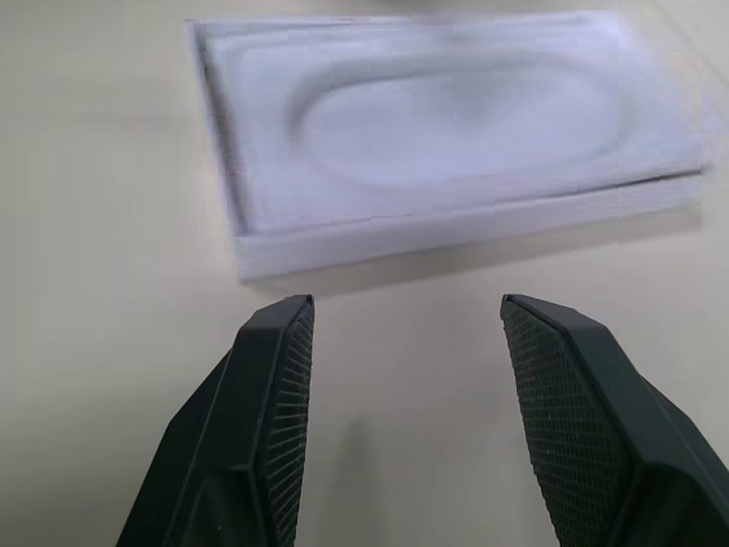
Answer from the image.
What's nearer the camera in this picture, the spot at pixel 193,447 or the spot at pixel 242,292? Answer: The spot at pixel 193,447
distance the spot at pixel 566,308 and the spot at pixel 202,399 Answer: 0.060 metres
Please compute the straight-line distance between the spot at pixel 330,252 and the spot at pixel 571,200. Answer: 0.089 metres
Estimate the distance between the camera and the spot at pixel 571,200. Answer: 0.180 metres
